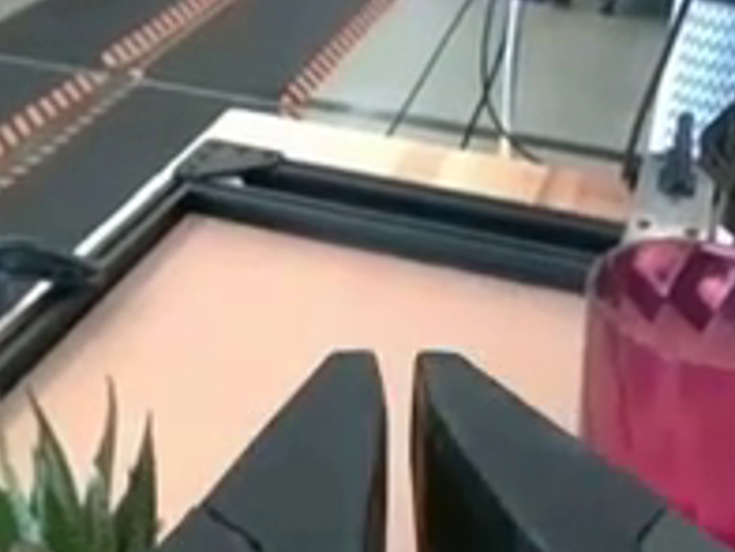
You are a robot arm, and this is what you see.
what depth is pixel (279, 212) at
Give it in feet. I'd say 2.7 feet.
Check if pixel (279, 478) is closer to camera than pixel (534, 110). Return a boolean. True
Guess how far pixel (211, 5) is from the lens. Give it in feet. Its depth is about 12.7 feet.
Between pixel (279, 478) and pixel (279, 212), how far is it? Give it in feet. About 2.4 feet, straight-line.
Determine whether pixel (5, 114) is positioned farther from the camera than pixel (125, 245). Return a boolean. True
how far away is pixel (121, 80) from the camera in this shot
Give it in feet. Roughly 10.8 feet from the viewpoint.
